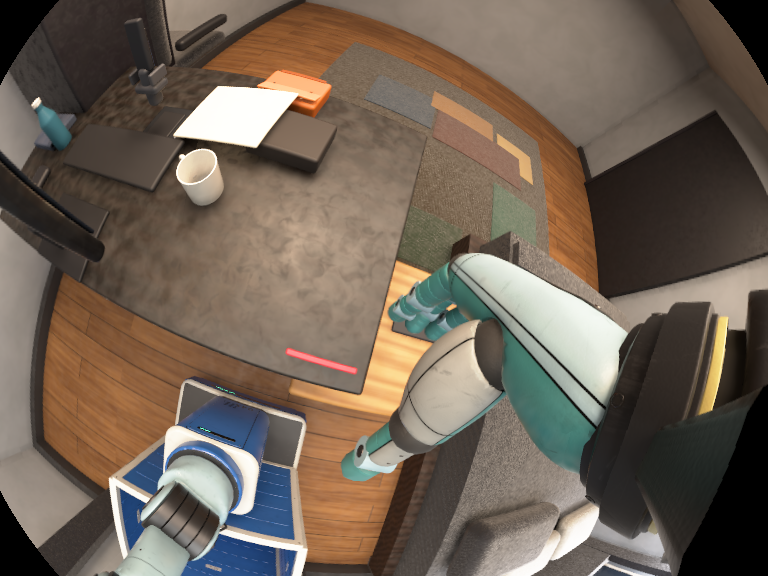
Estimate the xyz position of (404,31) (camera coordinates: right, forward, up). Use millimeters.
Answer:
(250, 2094, 3132)

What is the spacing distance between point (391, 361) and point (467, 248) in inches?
32.28

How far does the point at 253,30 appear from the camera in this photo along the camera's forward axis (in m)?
1.42

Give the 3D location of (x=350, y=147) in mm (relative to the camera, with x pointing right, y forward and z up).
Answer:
(-83, 584, 350)

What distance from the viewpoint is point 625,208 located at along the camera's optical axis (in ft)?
6.48

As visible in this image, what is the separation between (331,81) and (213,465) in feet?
7.36

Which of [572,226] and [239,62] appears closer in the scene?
[239,62]

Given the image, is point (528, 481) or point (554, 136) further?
point (554, 136)

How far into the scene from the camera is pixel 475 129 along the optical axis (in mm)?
1904

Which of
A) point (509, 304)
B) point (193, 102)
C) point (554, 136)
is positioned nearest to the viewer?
point (509, 304)

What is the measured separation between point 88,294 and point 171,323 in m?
1.27

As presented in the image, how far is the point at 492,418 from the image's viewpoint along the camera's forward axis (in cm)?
89.3

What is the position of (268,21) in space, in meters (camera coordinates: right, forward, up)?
(-1.195, 1.494, 2.758)

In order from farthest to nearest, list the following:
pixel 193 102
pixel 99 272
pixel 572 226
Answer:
1. pixel 572 226
2. pixel 193 102
3. pixel 99 272

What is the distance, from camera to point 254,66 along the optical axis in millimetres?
1347

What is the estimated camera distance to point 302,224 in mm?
508

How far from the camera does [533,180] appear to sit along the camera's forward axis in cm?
206.0

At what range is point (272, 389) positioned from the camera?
107.1 centimetres

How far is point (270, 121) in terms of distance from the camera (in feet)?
1.48

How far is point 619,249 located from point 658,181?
3.174ft

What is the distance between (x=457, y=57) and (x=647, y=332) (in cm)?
376.1

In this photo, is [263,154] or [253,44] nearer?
[263,154]

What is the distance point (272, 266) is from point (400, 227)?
11.49 inches
